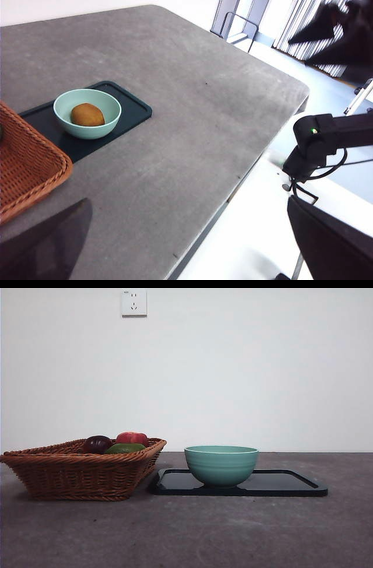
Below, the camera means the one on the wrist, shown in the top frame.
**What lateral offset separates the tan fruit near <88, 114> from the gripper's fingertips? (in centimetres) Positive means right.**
-19.9

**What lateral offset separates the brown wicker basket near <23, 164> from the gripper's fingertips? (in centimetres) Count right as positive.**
-27.8

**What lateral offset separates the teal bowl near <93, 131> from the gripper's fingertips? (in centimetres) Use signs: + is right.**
-18.5

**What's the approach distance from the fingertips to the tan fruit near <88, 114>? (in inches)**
15.5

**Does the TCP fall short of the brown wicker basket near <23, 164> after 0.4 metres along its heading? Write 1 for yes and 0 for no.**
0

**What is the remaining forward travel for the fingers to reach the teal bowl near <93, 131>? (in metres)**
0.372

